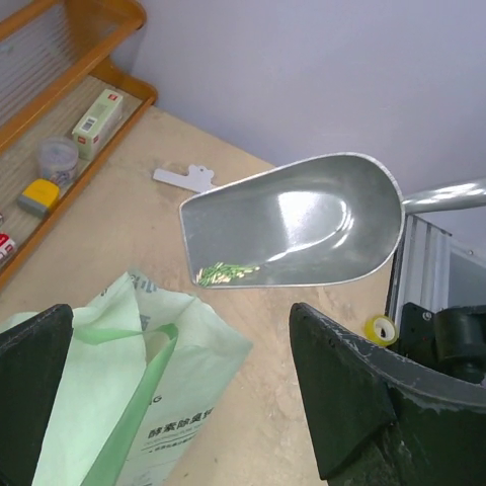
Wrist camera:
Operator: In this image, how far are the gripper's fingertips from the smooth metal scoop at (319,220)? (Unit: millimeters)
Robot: 147mm
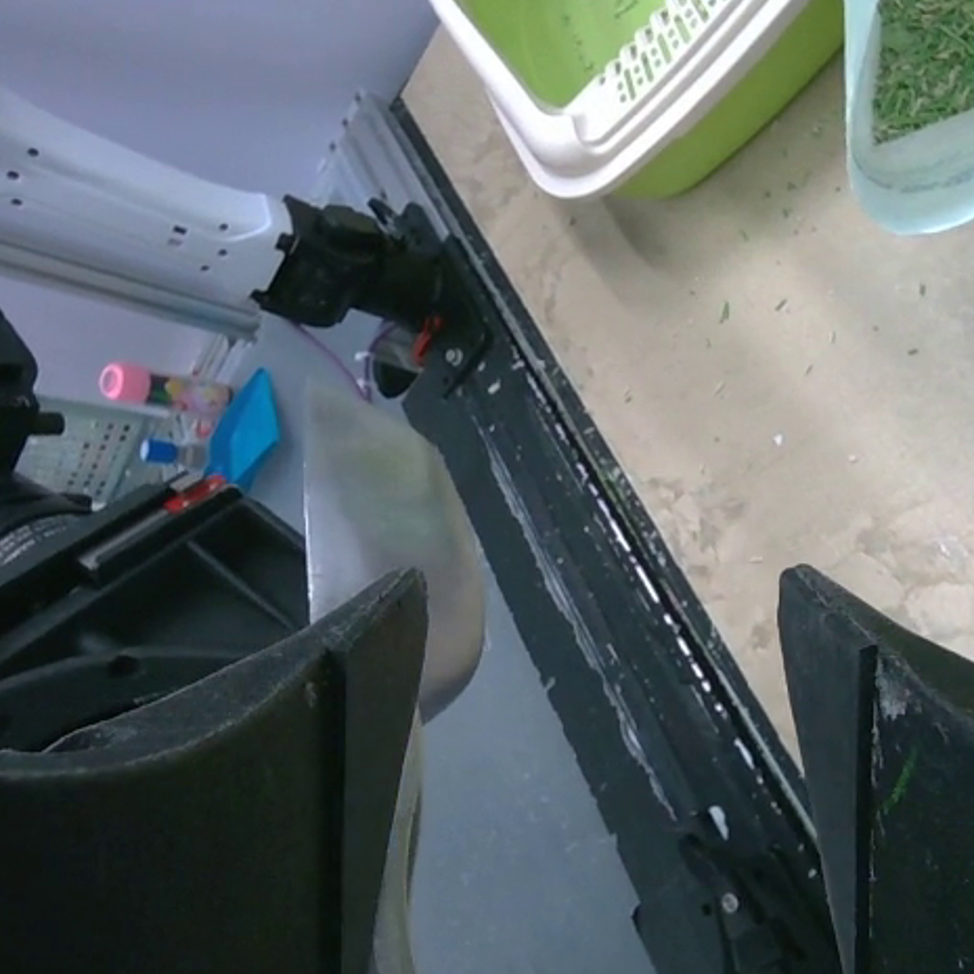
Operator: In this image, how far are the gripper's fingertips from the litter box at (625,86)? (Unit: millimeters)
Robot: 379mm
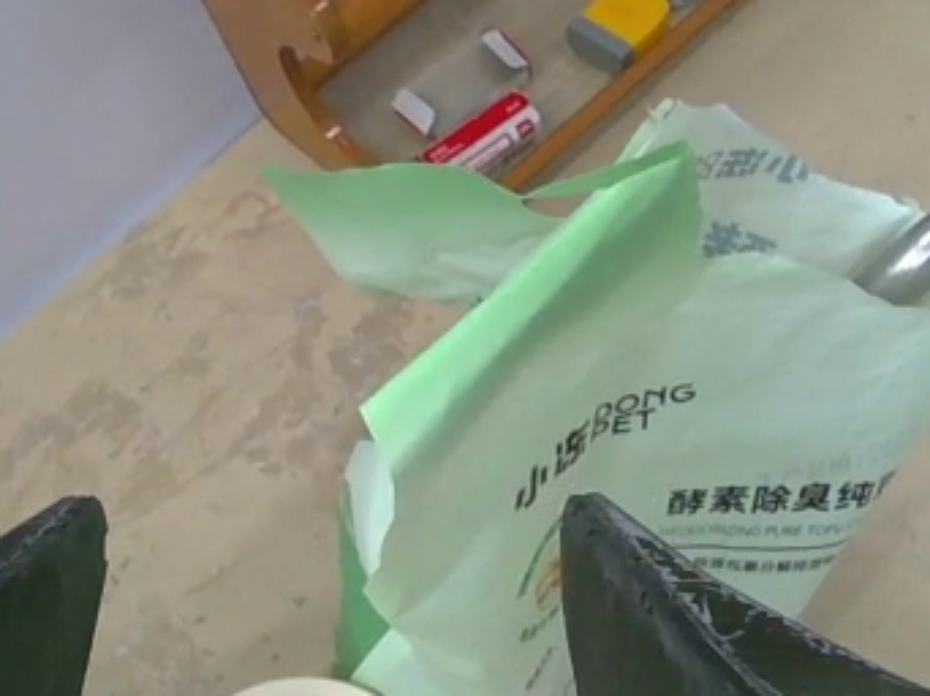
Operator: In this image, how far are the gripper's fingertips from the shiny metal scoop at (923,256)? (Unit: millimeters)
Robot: 270mm
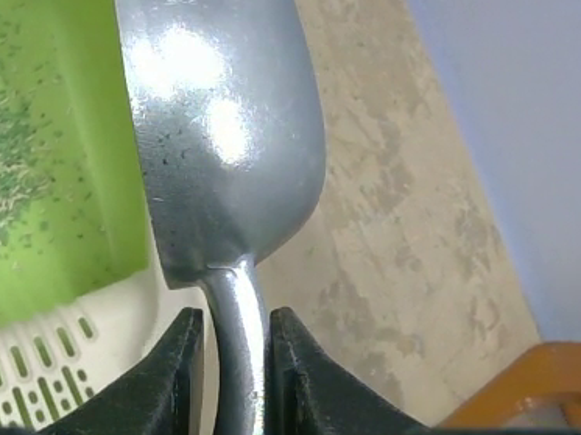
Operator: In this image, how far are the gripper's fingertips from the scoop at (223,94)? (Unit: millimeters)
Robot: 58mm
